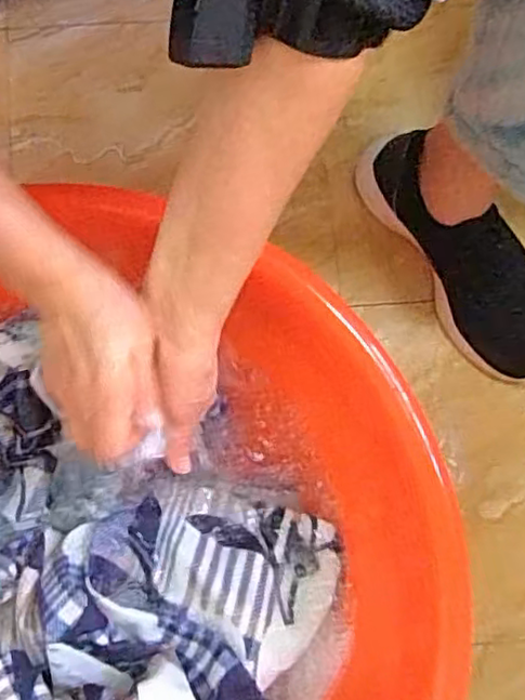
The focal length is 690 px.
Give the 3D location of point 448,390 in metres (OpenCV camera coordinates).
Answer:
(0.167, 0.036, 0.664)

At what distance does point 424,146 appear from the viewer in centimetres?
58.2

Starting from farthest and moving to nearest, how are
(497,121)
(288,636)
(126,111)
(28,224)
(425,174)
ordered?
(126,111)
(425,174)
(288,636)
(497,121)
(28,224)

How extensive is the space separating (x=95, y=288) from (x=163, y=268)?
41 mm

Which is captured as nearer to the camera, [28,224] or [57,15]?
[28,224]

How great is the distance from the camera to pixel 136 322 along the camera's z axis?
40.1 centimetres

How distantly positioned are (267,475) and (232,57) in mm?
349

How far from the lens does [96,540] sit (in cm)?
52.2

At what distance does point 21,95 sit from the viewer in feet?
2.09

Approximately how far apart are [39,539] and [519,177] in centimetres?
43.1

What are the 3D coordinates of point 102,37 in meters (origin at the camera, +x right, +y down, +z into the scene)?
(-0.161, -0.312, 0.666)

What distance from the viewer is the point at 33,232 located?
374mm

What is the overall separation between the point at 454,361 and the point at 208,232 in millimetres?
362

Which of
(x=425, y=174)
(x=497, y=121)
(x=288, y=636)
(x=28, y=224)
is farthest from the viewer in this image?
(x=425, y=174)

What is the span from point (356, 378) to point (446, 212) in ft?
0.62

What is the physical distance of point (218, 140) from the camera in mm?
348

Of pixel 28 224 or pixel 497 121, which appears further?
pixel 497 121

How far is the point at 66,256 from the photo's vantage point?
38.4cm

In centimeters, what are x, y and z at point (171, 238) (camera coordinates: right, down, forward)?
(-5.3, -6.4, 38.9)

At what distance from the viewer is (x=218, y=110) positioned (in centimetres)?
34.4

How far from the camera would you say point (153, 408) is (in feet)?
1.35

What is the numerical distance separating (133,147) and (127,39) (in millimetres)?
117

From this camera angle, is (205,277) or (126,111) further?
(126,111)
